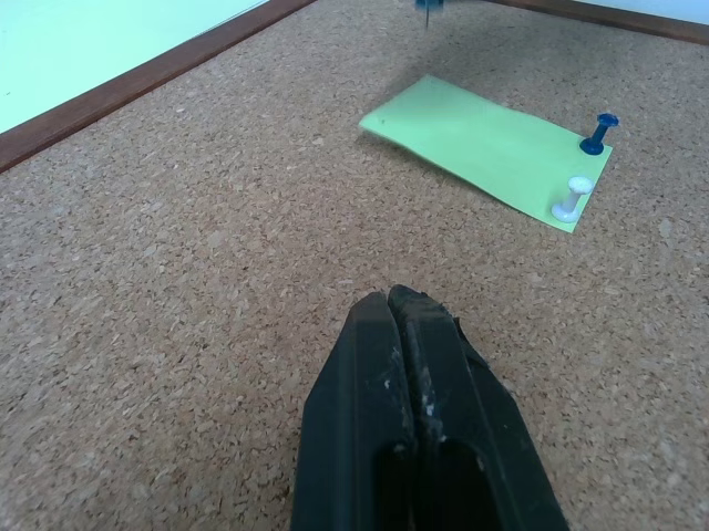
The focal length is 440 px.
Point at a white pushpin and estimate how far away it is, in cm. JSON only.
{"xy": [567, 212], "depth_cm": 12.7}
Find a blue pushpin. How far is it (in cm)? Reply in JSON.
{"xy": [592, 146], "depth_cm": 14.7}
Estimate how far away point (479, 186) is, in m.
0.136
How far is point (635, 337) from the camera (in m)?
0.103
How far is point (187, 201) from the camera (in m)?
0.132
